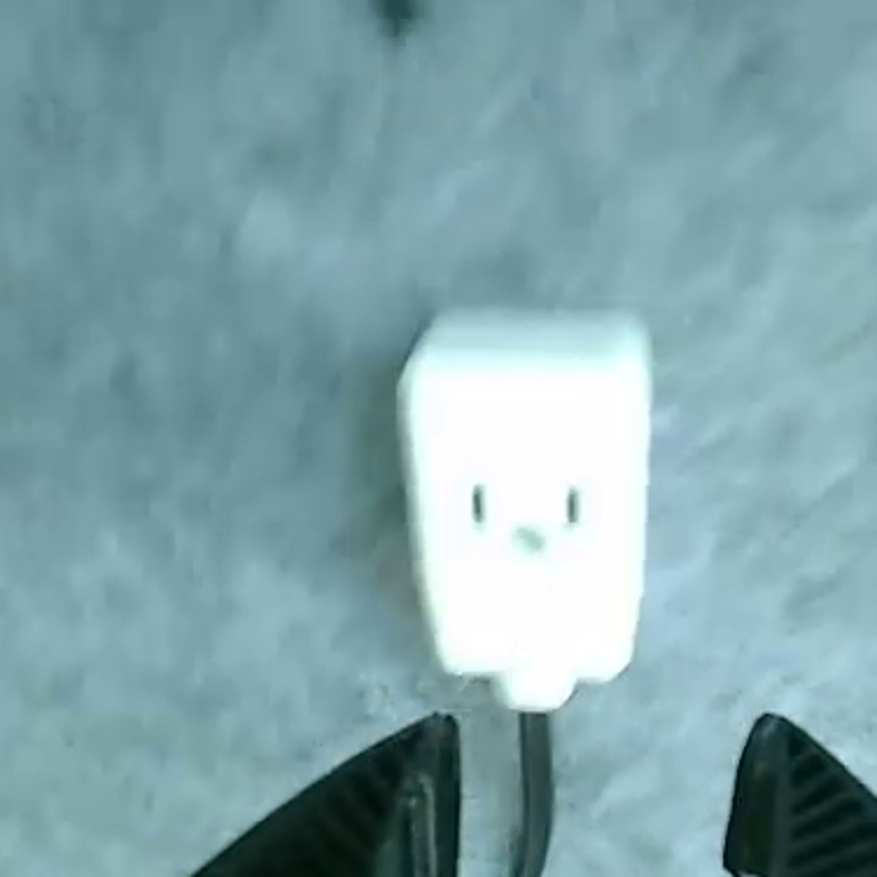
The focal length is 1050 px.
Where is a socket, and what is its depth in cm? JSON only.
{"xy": [528, 502], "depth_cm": 12.8}
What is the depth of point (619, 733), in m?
0.176
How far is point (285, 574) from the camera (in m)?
0.161
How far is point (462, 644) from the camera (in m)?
0.141
